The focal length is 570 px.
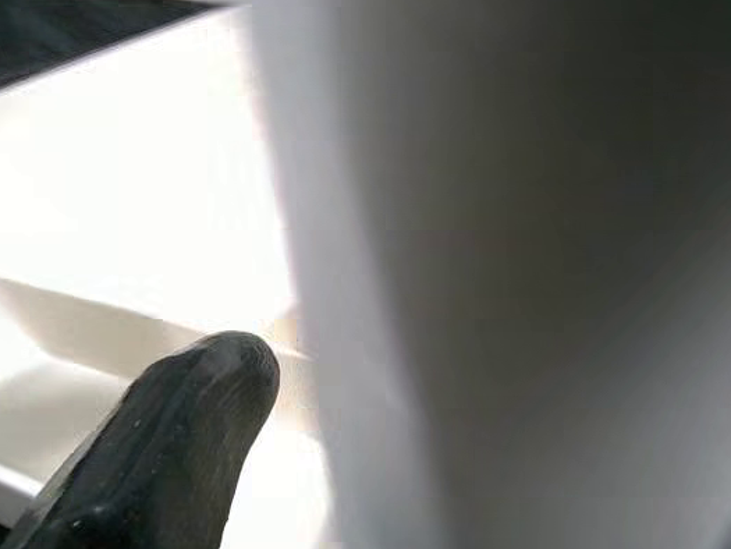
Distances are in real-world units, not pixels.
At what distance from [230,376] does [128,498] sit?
26 mm

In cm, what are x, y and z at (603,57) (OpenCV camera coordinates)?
(4.3, -3.9, 10.0)

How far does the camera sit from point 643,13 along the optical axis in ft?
0.302

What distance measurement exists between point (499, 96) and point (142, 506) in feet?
0.251

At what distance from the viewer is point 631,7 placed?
0.089m

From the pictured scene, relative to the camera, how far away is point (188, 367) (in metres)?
0.079

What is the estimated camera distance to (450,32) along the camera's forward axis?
0.094 metres

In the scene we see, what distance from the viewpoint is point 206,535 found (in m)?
0.074

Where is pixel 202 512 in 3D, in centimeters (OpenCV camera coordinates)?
(-2.1, 3.1, 7.3)

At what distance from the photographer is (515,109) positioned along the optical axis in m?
0.091

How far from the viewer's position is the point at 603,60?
0.337 feet

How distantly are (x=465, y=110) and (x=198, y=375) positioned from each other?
0.197 feet

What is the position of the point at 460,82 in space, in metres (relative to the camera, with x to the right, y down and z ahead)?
(0.016, -0.032, 0.094)

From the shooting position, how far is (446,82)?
0.313 feet

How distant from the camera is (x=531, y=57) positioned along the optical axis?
0.087 metres
